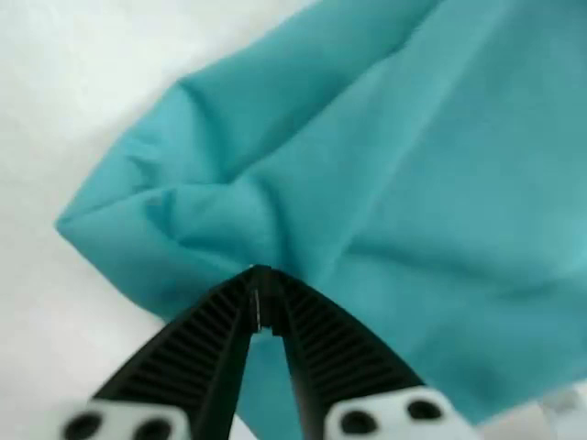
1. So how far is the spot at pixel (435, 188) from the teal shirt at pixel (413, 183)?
0.7 cm
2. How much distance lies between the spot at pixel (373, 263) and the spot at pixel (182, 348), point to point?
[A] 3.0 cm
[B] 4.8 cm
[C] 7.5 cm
[C] 7.5 cm
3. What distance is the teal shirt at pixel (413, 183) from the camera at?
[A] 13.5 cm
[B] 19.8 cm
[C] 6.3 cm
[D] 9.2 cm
[A] 13.5 cm
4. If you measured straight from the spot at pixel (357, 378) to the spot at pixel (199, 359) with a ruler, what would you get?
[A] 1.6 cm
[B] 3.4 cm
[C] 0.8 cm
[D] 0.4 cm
[B] 3.4 cm
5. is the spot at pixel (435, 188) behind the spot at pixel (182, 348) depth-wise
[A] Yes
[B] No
[A] Yes
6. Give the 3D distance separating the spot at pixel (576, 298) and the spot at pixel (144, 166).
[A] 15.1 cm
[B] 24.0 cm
[A] 15.1 cm
